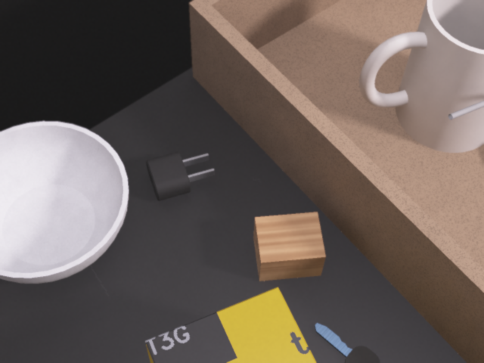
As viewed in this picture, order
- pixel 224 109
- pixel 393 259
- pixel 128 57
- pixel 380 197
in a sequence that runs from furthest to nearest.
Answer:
pixel 128 57 → pixel 224 109 → pixel 393 259 → pixel 380 197

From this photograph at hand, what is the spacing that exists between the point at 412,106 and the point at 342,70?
72 mm

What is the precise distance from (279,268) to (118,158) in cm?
12.1

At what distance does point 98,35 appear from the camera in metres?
0.842

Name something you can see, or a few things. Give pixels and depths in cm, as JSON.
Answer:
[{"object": "bowl", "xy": [57, 200], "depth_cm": 50.1}, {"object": "block", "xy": [289, 246], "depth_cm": 46.2}]

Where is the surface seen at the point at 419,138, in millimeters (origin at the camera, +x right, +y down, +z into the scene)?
(123, -30, 530)

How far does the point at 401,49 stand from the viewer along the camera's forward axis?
469 mm

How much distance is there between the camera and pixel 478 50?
44.5 cm

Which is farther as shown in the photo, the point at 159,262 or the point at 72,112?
the point at 72,112

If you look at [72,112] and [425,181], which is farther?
[72,112]

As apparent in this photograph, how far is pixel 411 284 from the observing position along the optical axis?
458 mm

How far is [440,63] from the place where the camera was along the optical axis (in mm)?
467

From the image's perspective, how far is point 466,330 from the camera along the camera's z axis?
433 mm

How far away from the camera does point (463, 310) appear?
1.390 ft

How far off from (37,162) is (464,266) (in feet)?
0.911

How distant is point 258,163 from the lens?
0.525 metres

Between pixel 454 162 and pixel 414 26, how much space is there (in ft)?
0.416

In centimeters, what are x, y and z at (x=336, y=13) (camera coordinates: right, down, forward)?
(7.3, -13.1, 59.6)
